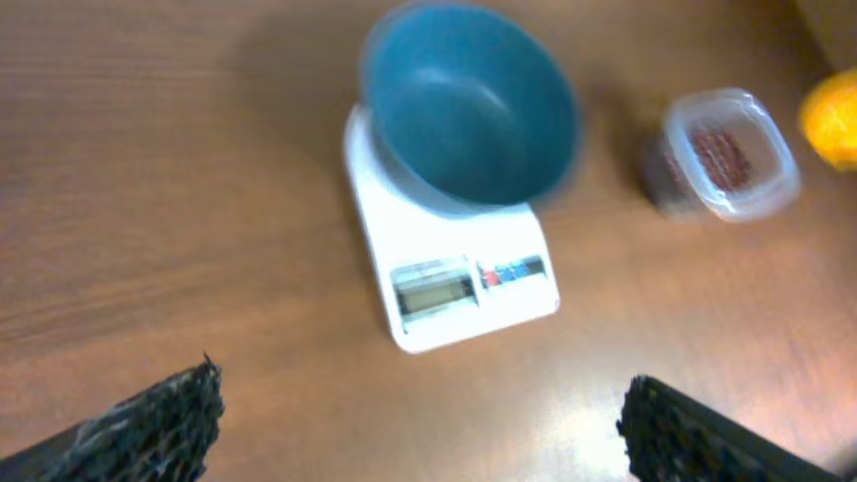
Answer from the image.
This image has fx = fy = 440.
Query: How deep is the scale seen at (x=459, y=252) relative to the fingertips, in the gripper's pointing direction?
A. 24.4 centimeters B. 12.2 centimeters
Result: A
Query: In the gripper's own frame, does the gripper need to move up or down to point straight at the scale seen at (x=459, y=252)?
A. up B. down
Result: B
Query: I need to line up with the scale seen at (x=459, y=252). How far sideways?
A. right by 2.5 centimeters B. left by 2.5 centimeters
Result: A
